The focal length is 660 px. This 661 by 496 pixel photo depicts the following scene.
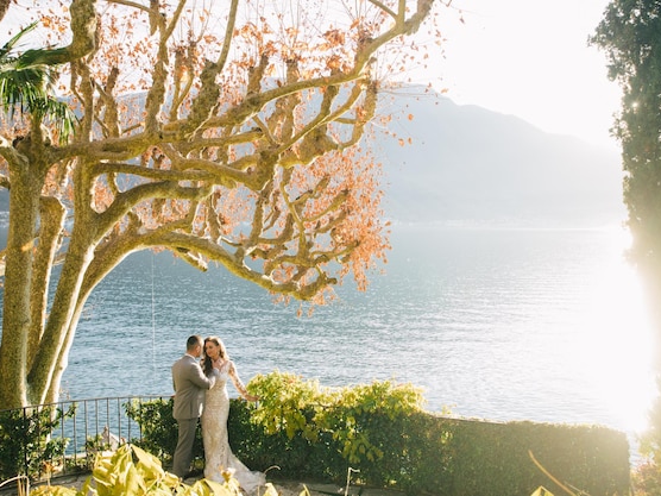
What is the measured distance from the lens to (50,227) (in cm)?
1332

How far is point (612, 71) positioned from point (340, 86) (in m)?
5.52

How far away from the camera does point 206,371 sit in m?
10.7

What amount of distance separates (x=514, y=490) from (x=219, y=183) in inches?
290

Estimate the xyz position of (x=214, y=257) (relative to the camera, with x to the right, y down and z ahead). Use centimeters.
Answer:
(-230, 19, 1315)

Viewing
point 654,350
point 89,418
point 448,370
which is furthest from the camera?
point 448,370

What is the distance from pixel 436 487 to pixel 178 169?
24.2 feet

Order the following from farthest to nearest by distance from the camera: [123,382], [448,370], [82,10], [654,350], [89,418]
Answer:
[448,370] → [123,382] → [89,418] → [654,350] → [82,10]

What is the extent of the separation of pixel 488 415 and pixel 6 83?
142 feet

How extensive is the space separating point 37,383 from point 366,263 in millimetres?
7421

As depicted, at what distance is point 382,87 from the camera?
1213cm

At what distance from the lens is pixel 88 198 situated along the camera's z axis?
504 inches

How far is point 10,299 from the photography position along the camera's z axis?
39.3 feet

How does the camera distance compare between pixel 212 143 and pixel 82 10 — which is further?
pixel 212 143

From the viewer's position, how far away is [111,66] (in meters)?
15.3

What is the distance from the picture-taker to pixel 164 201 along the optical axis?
1613 cm

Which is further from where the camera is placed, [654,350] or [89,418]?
[89,418]

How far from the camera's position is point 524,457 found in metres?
10.6

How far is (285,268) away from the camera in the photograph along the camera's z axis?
58.3 ft

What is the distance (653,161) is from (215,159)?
29.7 ft

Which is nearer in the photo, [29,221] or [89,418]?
[29,221]

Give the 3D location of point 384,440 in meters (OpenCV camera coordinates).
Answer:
(0.90, 3.21, 11.09)

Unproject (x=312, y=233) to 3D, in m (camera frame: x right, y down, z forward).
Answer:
(-0.42, -0.32, 14.95)
